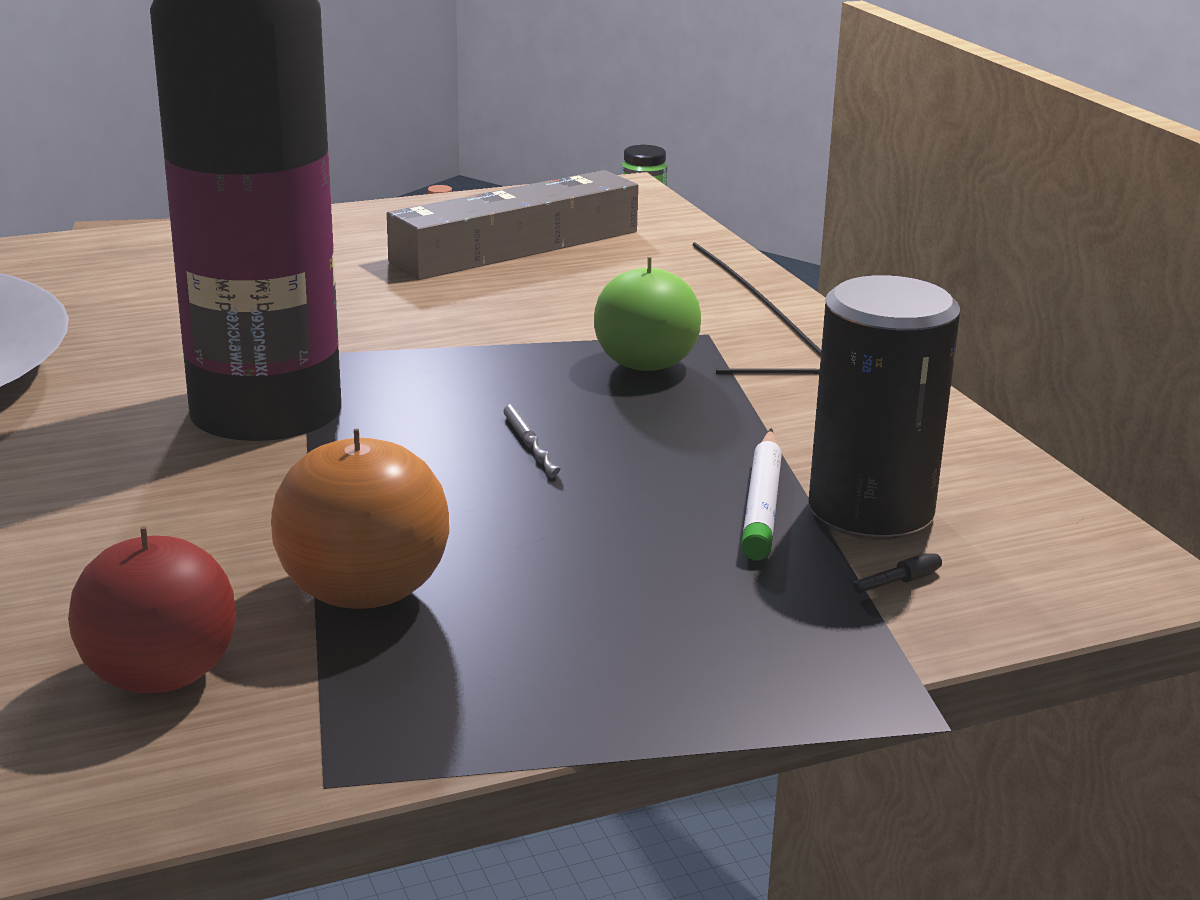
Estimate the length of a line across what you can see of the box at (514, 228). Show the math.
Physical size ≈ 5.2 cm
Edges: (506, 189), (520, 257)
Size in the image = √((520 − 506)² + (257 − 189)²) = 69 px
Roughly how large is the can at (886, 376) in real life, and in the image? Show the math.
Physical size ≈ 13.3 cm
Edges: (872, 538), (895, 276)
Size in the image = √((895 − 872)² + (538 − 276)²) = 263 px
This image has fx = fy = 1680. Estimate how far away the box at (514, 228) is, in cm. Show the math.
Distance = focal length × physical size / size in the image = 1680 × 5.2 / 69 = 126.6 cm
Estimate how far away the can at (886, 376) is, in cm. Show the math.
Distance = focal length × physical size / size in the image = 1680 × 13.3 / 263 = 85.0 cm
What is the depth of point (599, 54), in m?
4.011
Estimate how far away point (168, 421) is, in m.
0.966
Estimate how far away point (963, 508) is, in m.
0.890
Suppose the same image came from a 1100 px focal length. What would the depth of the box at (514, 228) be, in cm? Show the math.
Distance = focal length × physical size / size in the image = 1100 × 5.2 / 69 = 82.9 cm
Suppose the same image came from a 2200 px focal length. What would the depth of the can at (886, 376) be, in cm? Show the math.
Distance = focal length × physical size / size in the image = 2200 × 13.3 / 263 = 111.3 cm
